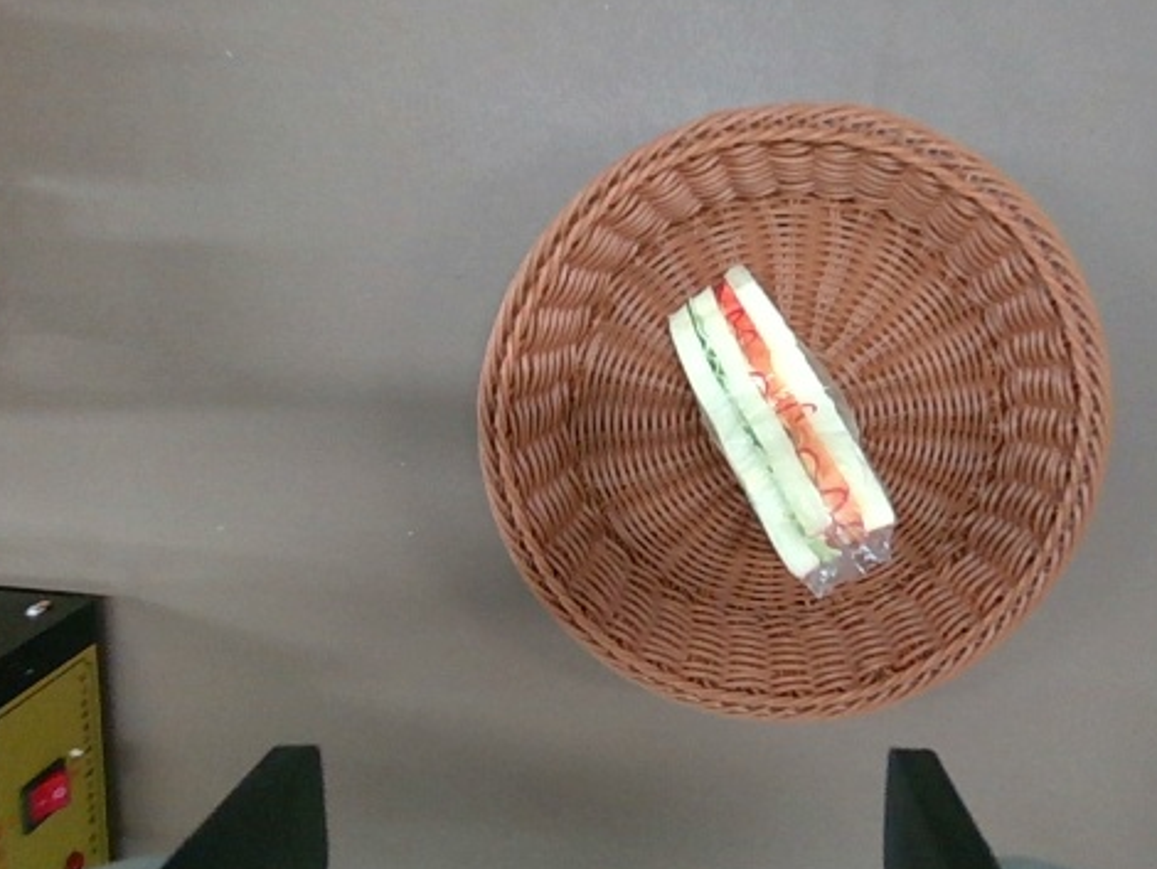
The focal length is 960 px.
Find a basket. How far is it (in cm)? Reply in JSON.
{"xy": [914, 269], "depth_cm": 46.8}
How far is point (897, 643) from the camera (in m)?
0.488
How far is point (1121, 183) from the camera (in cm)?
47.1
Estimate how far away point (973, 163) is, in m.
0.414
